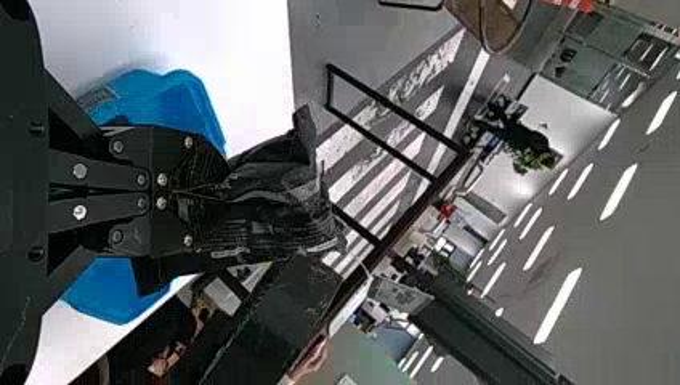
[INFO] camera range to the crumpled black packet seen at [273, 206]: 0.18 metres
[INFO] the surface at [467, 124] vs the surface at [624, 93] farther: The surface at [624, 93]
[INFO] more distant of the surface at [496, 316] / the surface at [615, 307]: The surface at [615, 307]
[INFO] the surface at [642, 191] range from camera: 4.70 metres
